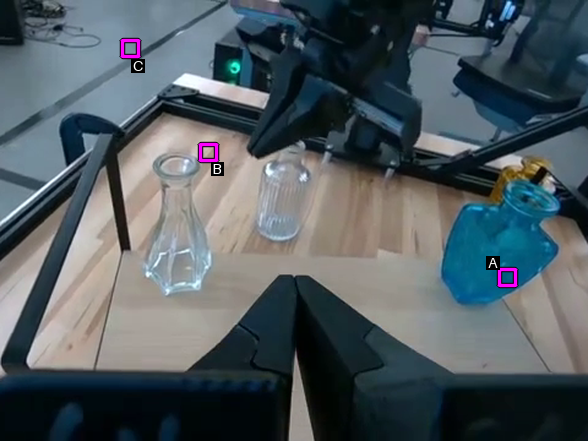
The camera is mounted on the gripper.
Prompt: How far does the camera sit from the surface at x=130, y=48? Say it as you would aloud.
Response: Three hundred nineteen centimetres.

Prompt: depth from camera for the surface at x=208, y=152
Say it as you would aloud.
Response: Sixty-four centimetres.

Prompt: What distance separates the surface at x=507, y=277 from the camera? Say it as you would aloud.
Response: Thirty-nine centimetres.

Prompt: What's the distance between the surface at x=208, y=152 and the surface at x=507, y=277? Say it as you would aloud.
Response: Forty-six centimetres.

